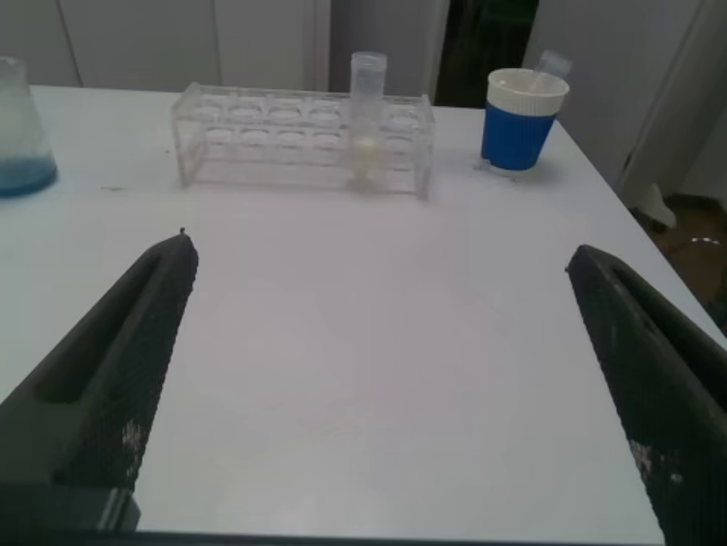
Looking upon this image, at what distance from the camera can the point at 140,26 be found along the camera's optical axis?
1.244 metres

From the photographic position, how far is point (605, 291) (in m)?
0.108

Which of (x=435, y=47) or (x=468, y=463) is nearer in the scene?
(x=468, y=463)

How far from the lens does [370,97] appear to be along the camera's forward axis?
44.9 cm

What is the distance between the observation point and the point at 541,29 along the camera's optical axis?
1.405 meters

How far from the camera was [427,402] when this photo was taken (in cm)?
29.5

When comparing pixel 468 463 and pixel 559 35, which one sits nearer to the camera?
pixel 468 463

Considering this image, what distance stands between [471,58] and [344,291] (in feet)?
8.443

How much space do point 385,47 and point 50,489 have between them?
4.235 ft

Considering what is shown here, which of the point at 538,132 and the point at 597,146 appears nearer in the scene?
the point at 538,132

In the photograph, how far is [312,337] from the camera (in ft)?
1.077

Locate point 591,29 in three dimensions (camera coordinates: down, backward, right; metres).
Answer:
(-0.673, -1.386, 0.630)

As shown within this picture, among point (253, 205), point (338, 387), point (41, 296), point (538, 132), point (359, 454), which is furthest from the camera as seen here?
point (538, 132)

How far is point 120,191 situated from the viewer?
1.482ft

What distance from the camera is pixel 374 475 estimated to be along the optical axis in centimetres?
25.8

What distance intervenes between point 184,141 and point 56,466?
1.430 ft

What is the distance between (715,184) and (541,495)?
2010 mm

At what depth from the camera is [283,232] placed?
16.42 inches

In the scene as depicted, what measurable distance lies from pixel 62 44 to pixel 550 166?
4.356 ft

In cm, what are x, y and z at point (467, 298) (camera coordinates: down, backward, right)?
(1.9, -36.9, 7.7)

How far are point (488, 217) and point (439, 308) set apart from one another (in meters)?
0.139

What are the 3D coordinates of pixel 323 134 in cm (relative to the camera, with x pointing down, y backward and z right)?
(-13.7, -48.8, -4.0)

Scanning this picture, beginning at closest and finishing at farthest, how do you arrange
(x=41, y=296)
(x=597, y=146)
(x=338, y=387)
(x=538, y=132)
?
1. (x=338, y=387)
2. (x=41, y=296)
3. (x=538, y=132)
4. (x=597, y=146)
